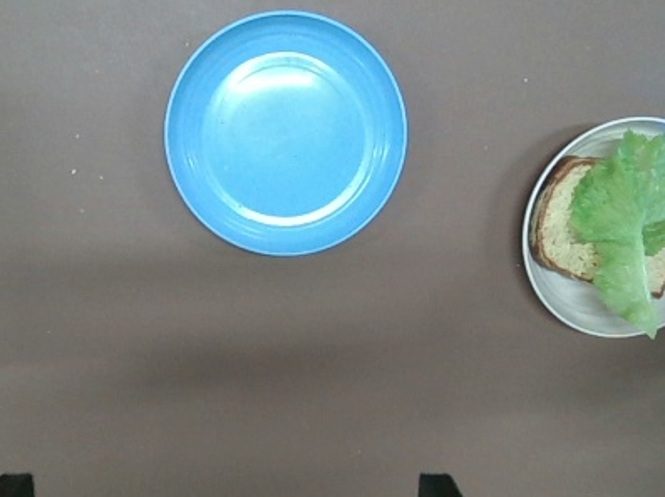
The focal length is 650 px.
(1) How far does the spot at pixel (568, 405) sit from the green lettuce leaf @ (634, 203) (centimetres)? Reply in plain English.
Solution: The direct distance between the green lettuce leaf @ (634, 203) and the spot at pixel (568, 405) works out to 21 centimetres.
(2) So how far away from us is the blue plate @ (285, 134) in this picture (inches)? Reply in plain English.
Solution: Measured from the camera, the blue plate @ (285, 134) is 22 inches away.
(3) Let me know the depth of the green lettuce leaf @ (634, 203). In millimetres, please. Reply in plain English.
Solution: The distance between the lens and the green lettuce leaf @ (634, 203) is 571 millimetres.
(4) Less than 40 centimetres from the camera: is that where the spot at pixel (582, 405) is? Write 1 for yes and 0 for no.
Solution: 0
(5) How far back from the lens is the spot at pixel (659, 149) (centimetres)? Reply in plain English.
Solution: Looking through the camera, the spot at pixel (659, 149) is about 58 centimetres away.
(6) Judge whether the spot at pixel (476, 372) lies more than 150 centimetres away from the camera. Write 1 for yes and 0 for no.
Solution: 0
